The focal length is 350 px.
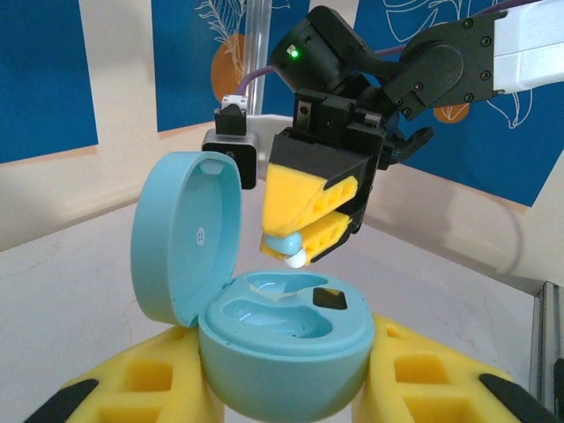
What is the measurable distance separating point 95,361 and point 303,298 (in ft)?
1.305

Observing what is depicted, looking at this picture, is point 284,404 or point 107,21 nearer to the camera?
point 284,404

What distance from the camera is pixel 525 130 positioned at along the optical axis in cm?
58.5

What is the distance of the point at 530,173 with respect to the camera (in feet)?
1.970

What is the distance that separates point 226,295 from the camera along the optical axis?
8.7cm

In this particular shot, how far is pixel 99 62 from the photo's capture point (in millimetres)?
565

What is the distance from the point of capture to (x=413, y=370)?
0.243 ft

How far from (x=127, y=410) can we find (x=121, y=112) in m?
0.664

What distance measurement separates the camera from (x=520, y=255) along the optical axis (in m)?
0.652

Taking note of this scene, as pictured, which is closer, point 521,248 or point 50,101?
point 50,101

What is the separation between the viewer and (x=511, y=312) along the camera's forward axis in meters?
0.553

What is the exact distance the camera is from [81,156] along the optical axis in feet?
1.963

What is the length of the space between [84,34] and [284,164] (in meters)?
0.523

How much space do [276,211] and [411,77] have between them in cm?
14.9

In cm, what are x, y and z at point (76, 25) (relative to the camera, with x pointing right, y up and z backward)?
(-31.2, 28.1, -51.8)

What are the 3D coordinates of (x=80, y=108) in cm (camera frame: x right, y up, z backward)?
(-33.3, 16.9, -56.7)

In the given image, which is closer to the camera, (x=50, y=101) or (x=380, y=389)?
(x=380, y=389)

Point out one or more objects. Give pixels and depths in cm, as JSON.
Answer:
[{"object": "tiny glossy earbud", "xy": [289, 250], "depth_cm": 18.6}]
